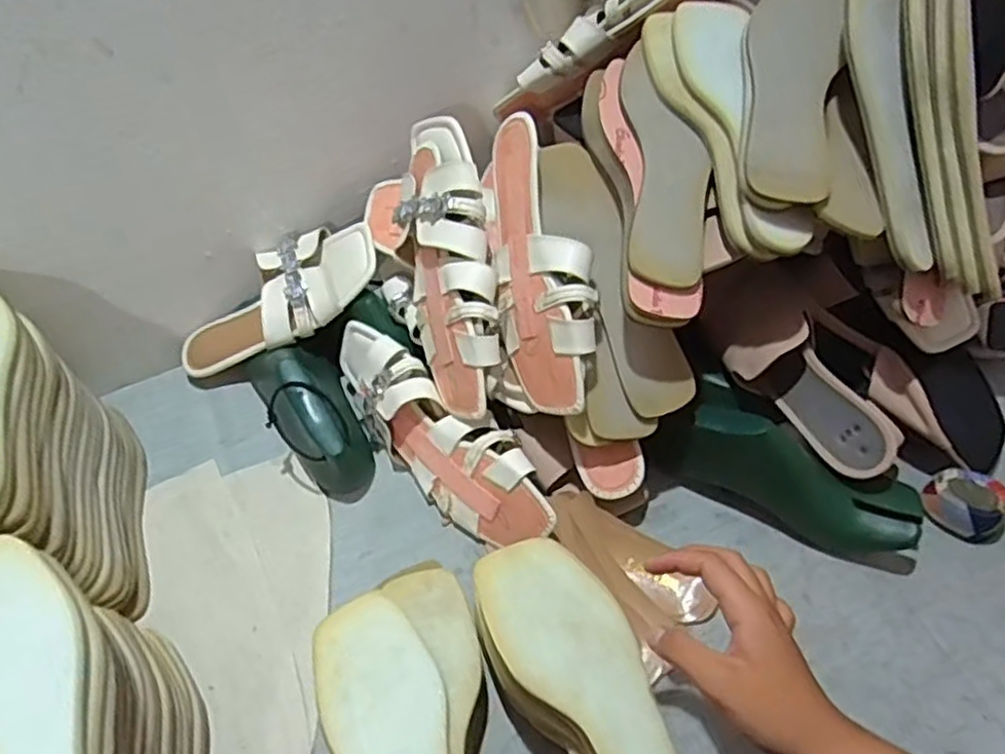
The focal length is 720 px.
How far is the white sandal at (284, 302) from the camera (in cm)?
71.8
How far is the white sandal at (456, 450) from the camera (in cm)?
66.8
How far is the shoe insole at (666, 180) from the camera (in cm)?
58.3
